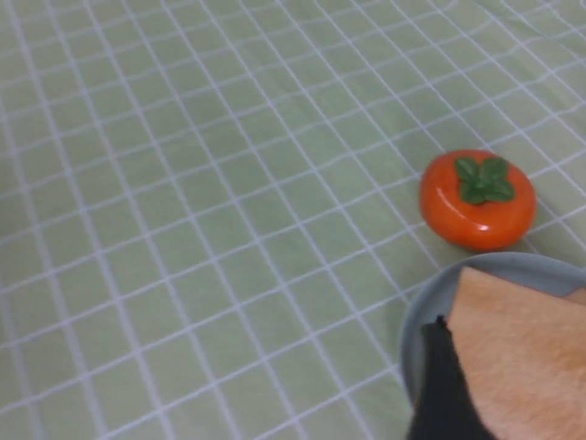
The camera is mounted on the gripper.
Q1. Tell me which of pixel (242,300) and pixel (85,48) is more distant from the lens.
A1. pixel (85,48)

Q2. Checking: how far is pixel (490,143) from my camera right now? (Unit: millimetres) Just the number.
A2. 520

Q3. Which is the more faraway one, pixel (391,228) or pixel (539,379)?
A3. pixel (391,228)

